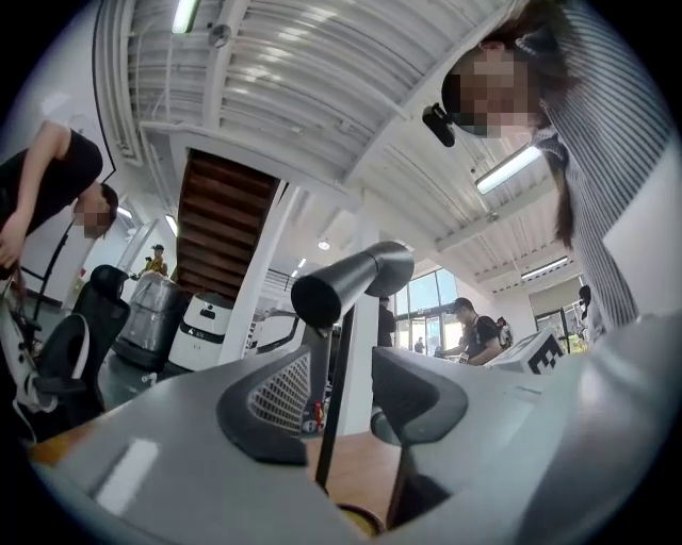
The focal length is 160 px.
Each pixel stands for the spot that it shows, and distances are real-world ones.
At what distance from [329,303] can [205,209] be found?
2498 mm

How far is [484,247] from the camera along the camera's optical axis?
2509 millimetres

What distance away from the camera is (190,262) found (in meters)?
2.077

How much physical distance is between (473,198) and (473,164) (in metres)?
0.538

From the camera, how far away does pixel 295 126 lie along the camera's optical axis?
4.118 ft

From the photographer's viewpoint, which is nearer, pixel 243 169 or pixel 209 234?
pixel 243 169

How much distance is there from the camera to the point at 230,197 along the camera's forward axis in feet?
5.569

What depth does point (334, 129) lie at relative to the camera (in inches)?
50.35

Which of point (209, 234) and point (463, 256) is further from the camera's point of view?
point (463, 256)

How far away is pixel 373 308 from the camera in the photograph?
1.255m

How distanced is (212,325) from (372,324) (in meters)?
1.552

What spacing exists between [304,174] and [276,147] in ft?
1.465

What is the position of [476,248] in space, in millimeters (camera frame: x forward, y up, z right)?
(2581, 427, 2679)

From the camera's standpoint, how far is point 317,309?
113 millimetres

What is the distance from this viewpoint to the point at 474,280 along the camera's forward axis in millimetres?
3367

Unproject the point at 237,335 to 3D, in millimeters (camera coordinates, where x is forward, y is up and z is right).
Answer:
(927, -440, -688)

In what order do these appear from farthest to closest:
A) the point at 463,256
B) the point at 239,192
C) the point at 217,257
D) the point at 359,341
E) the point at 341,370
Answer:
the point at 463,256, the point at 217,257, the point at 239,192, the point at 359,341, the point at 341,370

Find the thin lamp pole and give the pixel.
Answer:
[328, 426]
